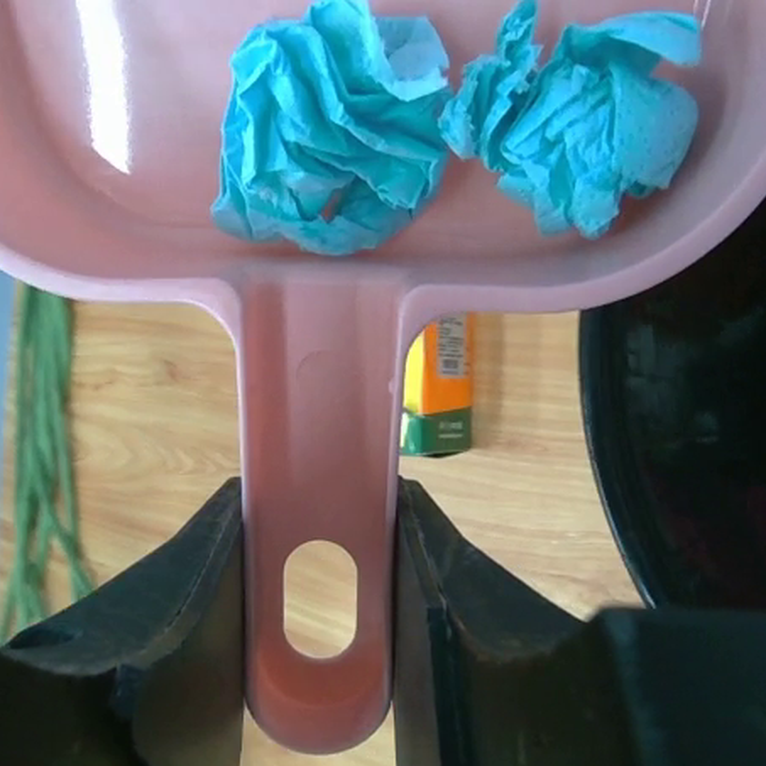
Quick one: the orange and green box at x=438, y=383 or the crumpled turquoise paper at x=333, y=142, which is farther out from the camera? The orange and green box.
